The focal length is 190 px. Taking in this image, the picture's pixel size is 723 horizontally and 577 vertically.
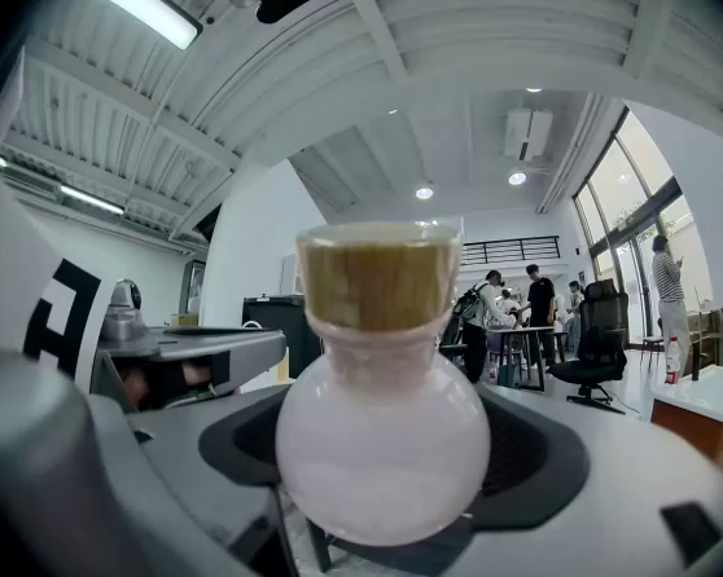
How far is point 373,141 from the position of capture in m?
4.934

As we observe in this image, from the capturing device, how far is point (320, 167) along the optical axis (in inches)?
232.11

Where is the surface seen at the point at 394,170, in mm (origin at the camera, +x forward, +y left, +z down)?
(5961, -1055, -4037)

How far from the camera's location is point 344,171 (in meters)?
6.034

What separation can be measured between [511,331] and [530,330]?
0.224 meters

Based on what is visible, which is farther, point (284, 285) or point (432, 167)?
point (432, 167)

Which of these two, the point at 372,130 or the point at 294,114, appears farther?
the point at 372,130

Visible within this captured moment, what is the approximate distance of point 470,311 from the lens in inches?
86.10

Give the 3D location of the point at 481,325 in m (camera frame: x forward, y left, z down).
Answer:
(2.081, -1.441, 0.453)

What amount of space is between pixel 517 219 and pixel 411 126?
186.89 inches

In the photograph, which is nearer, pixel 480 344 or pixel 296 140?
pixel 296 140

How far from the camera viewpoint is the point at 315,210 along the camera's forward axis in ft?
11.989

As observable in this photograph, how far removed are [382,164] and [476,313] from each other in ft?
18.518

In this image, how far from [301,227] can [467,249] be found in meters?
5.524

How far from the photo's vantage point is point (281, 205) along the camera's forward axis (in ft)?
9.362

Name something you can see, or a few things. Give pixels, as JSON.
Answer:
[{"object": "bottle", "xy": [382, 436]}]

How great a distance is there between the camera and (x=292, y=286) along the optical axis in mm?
2859

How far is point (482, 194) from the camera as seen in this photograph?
5.862m
